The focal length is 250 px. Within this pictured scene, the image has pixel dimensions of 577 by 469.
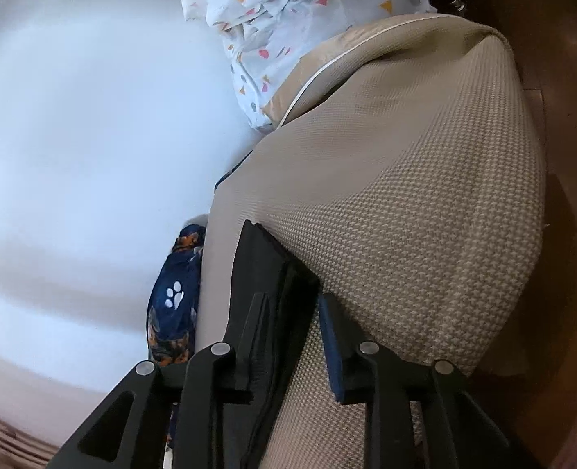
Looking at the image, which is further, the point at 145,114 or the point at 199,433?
the point at 145,114

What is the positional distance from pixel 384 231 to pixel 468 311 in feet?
0.181

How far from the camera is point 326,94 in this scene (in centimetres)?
31.6

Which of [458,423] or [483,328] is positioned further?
[483,328]

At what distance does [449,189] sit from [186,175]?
71.4 centimetres

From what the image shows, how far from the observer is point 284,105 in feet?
1.312

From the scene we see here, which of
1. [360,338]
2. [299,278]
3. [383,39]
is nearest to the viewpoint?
[360,338]

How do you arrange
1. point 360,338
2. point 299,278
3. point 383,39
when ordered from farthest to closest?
point 383,39
point 299,278
point 360,338

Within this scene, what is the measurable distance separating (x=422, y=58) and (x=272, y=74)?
0.340 m

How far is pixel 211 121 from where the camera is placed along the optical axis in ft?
2.211

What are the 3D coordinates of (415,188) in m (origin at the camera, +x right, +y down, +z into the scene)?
(0.061, -0.022, 0.109)

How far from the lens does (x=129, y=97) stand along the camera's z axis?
1.828 ft

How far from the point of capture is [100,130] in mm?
545

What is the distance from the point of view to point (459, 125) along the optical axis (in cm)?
10.0

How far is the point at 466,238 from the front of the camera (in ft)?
0.267

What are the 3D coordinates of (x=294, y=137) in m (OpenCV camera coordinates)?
(0.007, -0.117, 0.289)

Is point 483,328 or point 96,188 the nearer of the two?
point 483,328

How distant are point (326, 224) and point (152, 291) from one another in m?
0.710

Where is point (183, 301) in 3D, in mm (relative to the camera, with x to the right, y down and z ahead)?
(-280, 178, 615)

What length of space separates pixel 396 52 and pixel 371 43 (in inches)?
1.29

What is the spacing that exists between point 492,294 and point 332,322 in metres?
0.064

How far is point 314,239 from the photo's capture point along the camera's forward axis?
0.502 ft

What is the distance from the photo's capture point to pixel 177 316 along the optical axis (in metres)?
0.608
